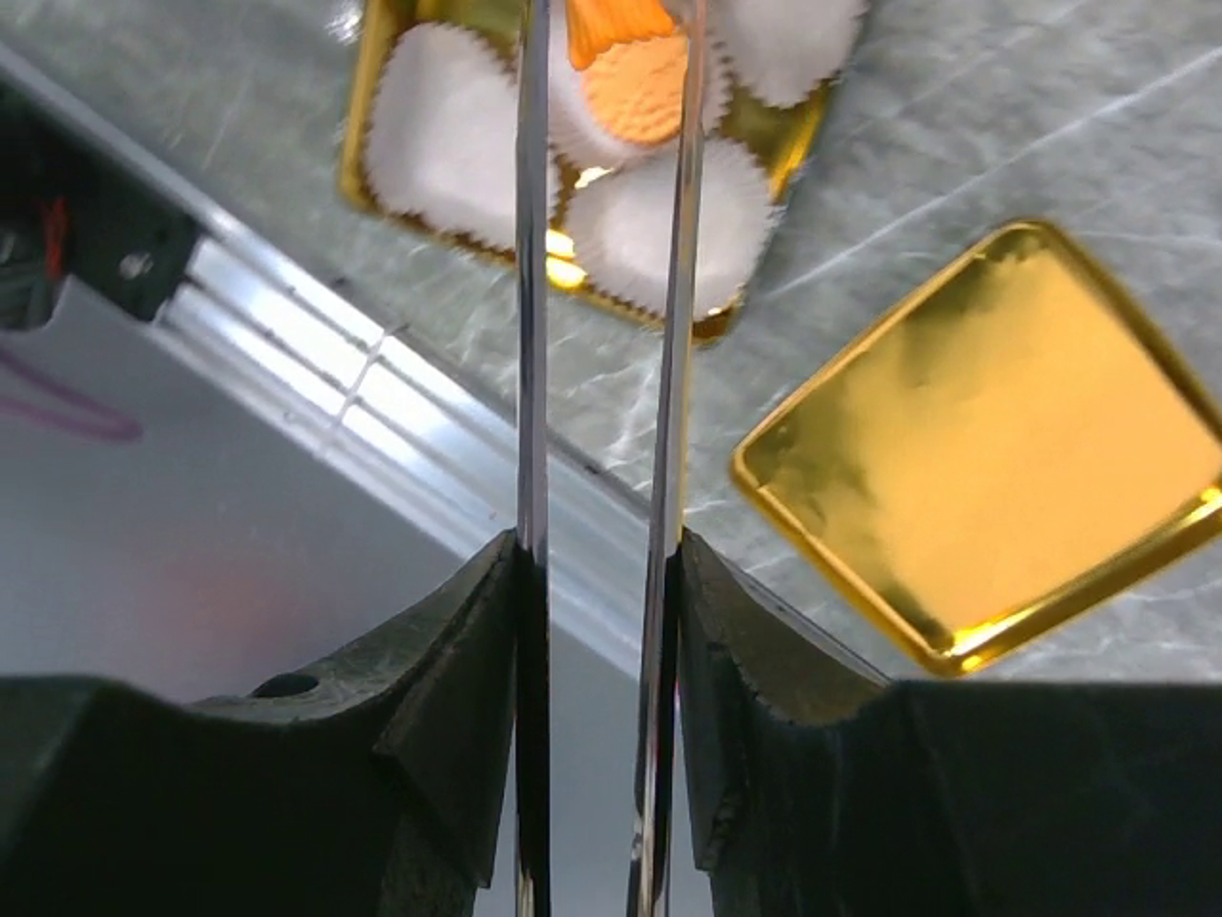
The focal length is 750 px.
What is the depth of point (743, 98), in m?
0.278
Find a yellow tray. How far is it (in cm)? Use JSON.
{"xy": [1003, 457], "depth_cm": 34.9}
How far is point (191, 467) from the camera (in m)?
0.438
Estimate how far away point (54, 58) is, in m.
0.351
